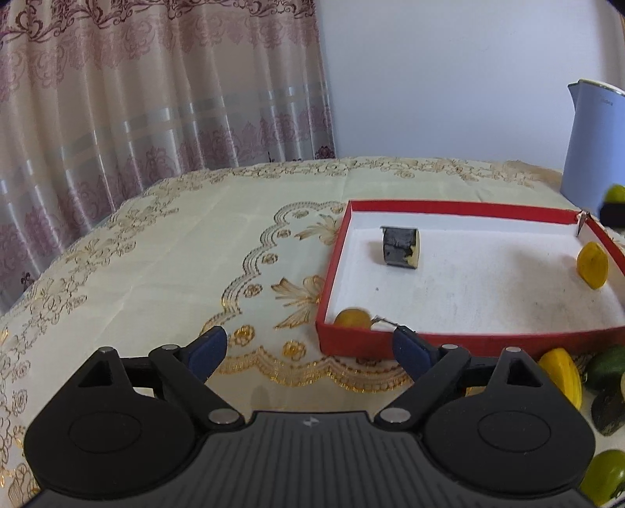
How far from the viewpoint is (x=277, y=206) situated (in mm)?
420

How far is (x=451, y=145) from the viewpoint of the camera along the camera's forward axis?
1.014m

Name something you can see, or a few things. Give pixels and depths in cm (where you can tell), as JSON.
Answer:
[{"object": "blue kettle", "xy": [594, 149]}, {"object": "orange-yellow fruit", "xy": [352, 317], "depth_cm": 19.0}, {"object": "yellow fruit", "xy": [593, 265]}]

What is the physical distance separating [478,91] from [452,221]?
91.0 centimetres

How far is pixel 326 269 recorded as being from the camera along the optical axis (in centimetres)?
28.1

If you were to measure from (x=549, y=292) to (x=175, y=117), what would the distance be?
0.927m

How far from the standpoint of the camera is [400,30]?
83.8 centimetres

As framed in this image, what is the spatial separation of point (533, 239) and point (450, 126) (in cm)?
90.8

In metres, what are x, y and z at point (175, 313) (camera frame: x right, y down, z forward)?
(-0.126, 0.050, 0.250)

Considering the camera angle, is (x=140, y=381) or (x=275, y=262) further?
(x=275, y=262)

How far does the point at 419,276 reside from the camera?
0.250 meters

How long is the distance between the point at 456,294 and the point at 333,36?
124.6 cm

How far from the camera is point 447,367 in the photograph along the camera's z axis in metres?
0.078

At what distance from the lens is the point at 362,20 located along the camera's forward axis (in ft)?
2.895

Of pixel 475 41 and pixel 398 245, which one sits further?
pixel 475 41

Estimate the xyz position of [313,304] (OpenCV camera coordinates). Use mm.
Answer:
(2, 38, 243)

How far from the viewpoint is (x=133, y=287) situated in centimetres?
29.1

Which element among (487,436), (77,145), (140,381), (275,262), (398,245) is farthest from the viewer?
(77,145)
